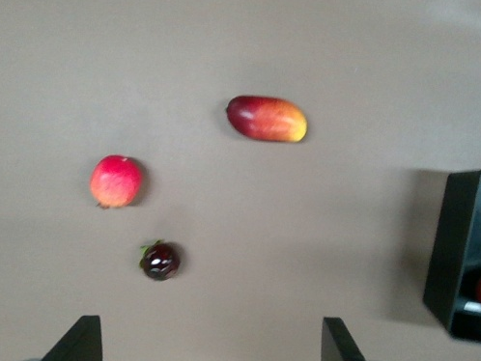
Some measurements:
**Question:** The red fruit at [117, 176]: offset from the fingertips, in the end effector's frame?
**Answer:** Left: 164 mm; up: 56 mm; forward: 395 mm.

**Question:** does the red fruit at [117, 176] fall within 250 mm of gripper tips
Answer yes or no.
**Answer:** No.

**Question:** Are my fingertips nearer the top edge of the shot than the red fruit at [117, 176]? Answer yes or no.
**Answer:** No.

